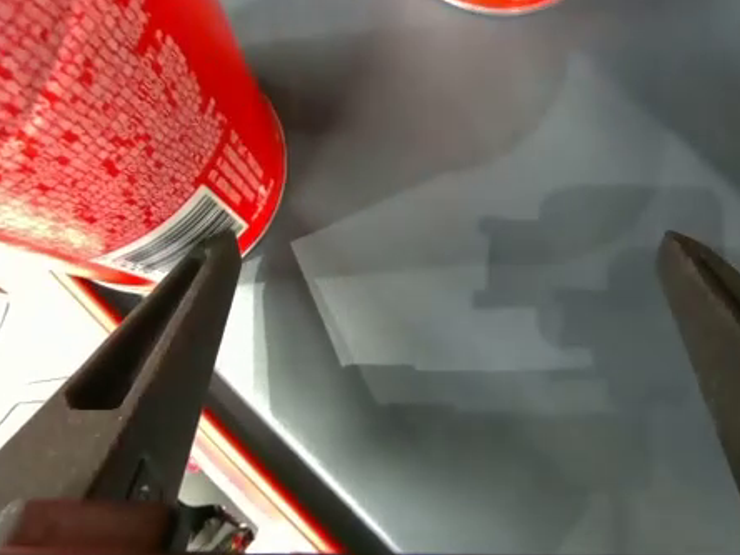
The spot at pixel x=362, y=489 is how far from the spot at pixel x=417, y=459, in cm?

They're about 1.5 centimeters apart.

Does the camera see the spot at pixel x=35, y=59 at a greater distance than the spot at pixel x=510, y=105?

no

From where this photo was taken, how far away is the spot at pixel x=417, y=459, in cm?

Maybe 13.7 centimeters.

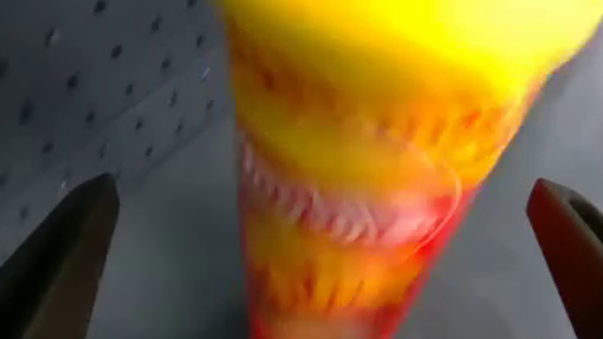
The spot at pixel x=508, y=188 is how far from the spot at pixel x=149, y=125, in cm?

They're about 20.8 centimeters apart.

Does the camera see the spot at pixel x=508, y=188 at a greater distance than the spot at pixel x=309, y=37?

yes

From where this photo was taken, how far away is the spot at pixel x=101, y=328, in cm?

Maybe 25.7 centimeters.

